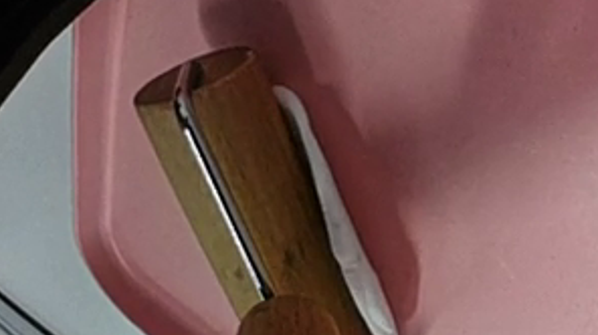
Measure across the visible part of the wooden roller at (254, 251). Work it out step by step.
Physical span ≈ 2.7 cm
Edges: (215, 269), (322, 221)
Span in pixels = √((322 - 215)² + (269 - 221)²) = 117 px
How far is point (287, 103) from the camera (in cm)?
15.6
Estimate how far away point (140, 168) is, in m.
0.22
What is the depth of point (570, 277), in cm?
14.8
